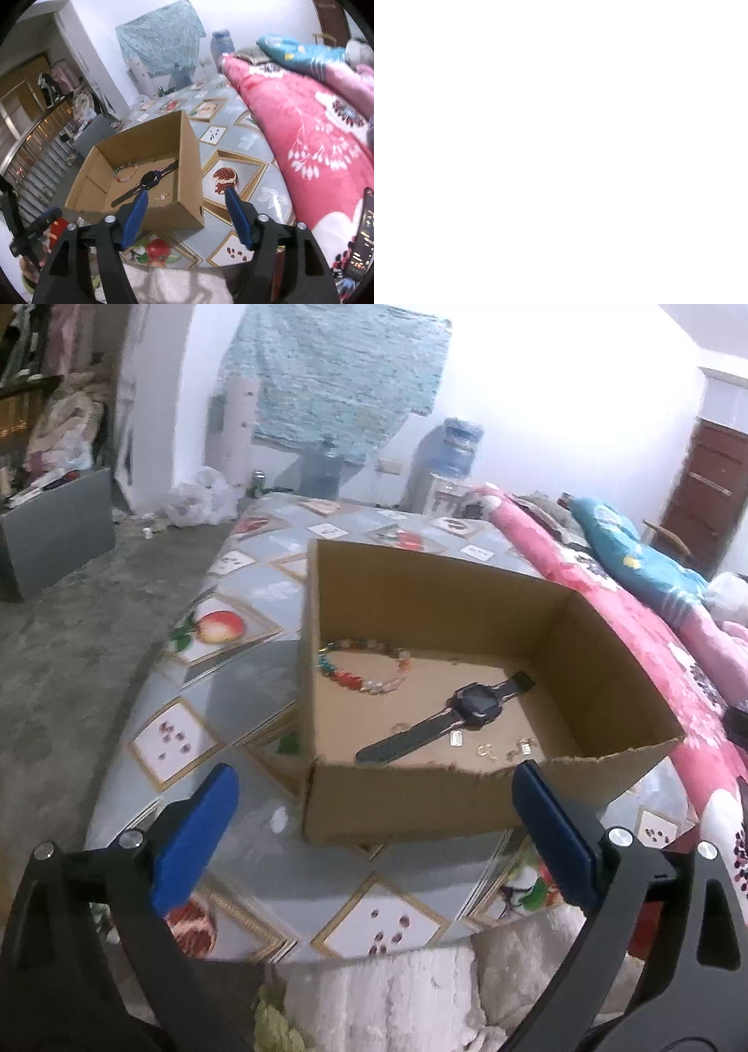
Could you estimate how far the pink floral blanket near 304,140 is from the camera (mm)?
215 mm

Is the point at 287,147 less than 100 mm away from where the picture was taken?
no

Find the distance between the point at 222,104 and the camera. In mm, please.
446 mm

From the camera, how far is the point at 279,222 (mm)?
167 mm

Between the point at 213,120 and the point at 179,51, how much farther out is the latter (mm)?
1375 mm

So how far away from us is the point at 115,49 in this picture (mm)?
1620 mm

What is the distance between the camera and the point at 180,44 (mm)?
1707 mm

